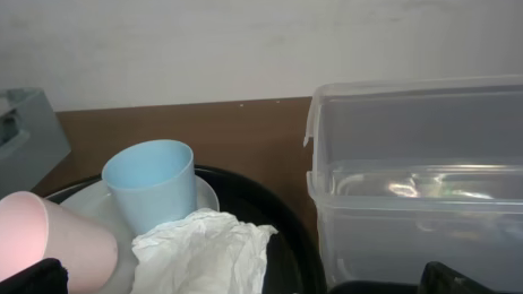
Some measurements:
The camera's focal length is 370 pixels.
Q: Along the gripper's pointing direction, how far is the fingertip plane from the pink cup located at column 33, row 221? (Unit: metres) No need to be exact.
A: 0.16 m forward.
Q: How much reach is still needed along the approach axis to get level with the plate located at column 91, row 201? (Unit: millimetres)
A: The plate located at column 91, row 201: 271 mm.
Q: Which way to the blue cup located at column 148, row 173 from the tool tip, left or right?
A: Left, as far as I can tell.
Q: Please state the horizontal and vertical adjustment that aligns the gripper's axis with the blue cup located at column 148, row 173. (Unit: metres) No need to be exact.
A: In the gripper frame, pointing the fingers straight at the blue cup located at column 148, row 173 calls for a shift of 0.09 m left and 0.10 m down.
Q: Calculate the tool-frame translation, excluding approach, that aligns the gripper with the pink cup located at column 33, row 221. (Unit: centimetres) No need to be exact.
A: The in-plane displacement from the gripper axis to the pink cup located at column 33, row 221 amounts to 16 cm left and 10 cm down.
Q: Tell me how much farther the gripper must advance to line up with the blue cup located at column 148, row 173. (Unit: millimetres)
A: Roughly 231 mm.
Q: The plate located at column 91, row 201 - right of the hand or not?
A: no
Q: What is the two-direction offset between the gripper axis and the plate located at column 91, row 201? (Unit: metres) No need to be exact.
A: The in-plane displacement from the gripper axis to the plate located at column 91, row 201 amounts to 0.17 m left and 0.16 m down.
